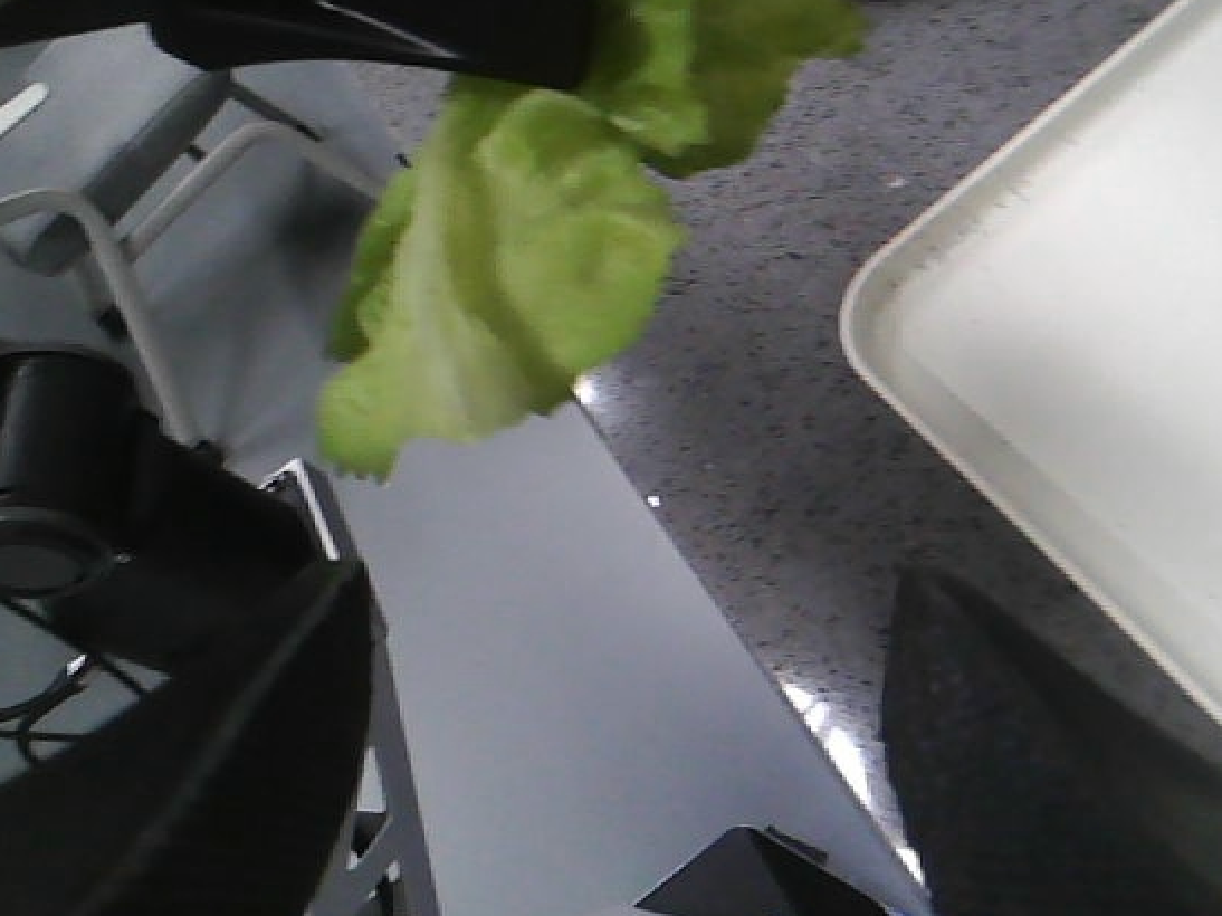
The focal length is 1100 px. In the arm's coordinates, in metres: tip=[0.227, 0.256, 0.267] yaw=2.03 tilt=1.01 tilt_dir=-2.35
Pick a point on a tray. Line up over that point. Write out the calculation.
Tray: pixel (1111, 325)
Spot straight below the gripper: (991, 880)
Offset right in the picture ≈ 0.057 m
Offset up in the picture ≈ 0.150 m
Picture right, in the arm's axes = (cos(yaw), sin(yaw)) = (cos(2.03), sin(2.03)) = (-0.443, 0.896)
Picture up, in the arm's axes = (-sin(yaw), cos(yaw)) = (-0.896, -0.443)
Move = offset right × picture right + offset up × picture up = 0.057 × (-0.443, 0.896) + 0.150 × (-0.896, -0.443) = (-0.160, -0.015) m
Goal = tip + move = (0.227, 0.256) + (-0.160, -0.015) = (0.067, 0.241) m
Length of the move = √((-0.160)² + (-0.015)²) = 0.161 m
Lined up already (within 0.02 m)? 0.161 ≥ 0.02, so no
